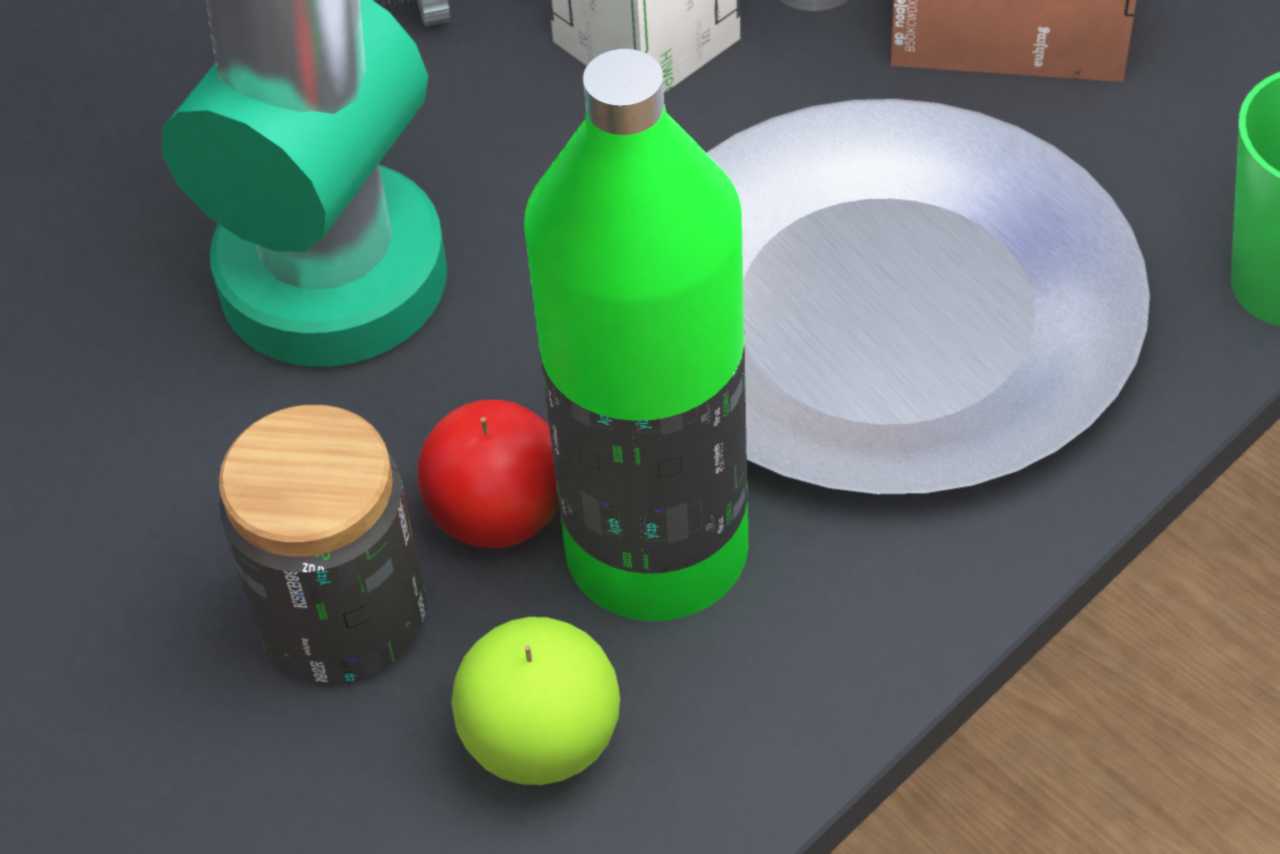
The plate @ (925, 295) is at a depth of 1.24 m.
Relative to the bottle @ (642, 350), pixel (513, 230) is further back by 0.31 m.
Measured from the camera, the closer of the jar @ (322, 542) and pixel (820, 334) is the jar @ (322, 542).
